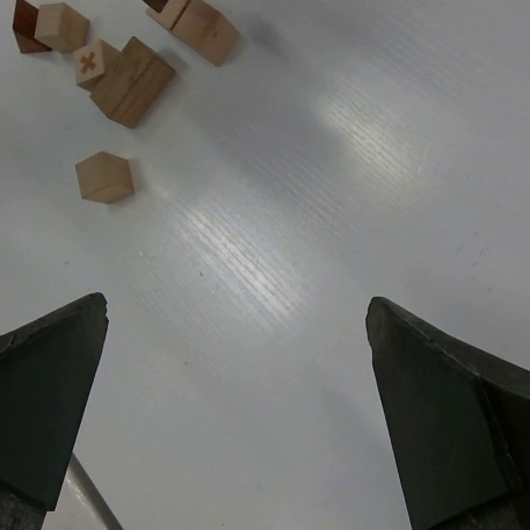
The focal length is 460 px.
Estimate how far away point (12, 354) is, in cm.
9.4
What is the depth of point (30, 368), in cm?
10.0
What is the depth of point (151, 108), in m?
0.37
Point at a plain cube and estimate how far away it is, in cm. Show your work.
Location: (104, 175)
Edges: (79, 183), (130, 172)
Size in pixels = √((130 − 79)² + (183 − 172)²) = 52 px
Actual size ≈ 4.0 cm
Distance from the camera = focal length × actual size ÷ size in pixels = 460 × 4.0 ÷ 52 = 35.4 cm
